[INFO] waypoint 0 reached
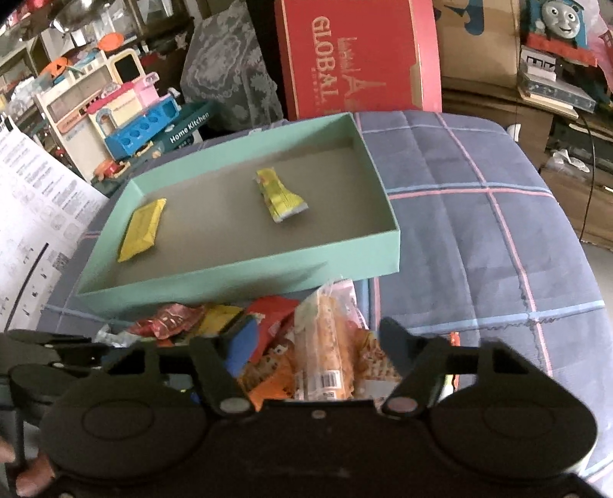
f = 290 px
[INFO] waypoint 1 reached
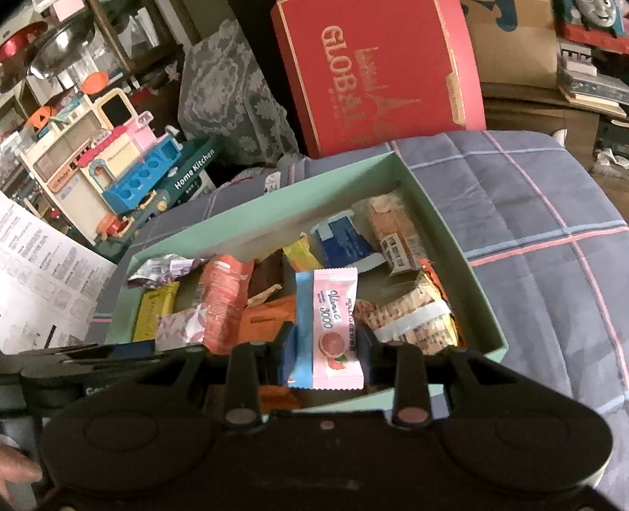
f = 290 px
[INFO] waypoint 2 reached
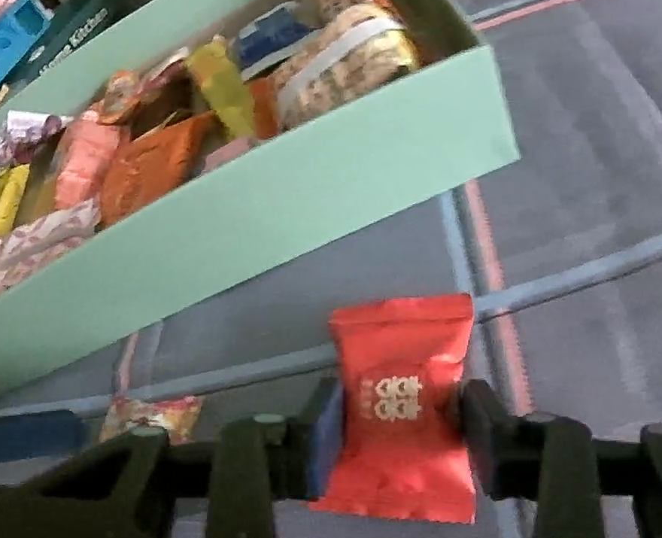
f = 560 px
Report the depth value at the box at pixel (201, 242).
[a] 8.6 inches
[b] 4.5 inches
a
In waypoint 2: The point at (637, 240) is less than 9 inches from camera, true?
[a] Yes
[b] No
a
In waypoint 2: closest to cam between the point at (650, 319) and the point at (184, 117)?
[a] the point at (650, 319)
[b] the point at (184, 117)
a
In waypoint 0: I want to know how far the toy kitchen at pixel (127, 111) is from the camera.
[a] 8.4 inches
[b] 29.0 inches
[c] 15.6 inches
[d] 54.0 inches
b
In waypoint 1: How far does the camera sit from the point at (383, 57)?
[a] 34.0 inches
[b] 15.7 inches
b
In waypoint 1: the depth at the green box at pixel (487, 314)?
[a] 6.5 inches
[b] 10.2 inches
a
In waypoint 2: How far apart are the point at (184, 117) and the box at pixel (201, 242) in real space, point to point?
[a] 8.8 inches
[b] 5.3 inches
b
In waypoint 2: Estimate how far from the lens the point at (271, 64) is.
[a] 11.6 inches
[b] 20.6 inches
a
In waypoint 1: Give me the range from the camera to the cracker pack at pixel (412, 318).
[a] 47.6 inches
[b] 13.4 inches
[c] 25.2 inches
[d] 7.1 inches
d
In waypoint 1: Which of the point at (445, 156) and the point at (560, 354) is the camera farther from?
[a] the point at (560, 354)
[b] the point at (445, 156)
b
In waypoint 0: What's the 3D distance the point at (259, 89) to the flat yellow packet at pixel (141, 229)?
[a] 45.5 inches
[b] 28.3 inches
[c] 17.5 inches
b
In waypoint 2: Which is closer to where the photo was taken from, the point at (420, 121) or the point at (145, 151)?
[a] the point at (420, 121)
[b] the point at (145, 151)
a
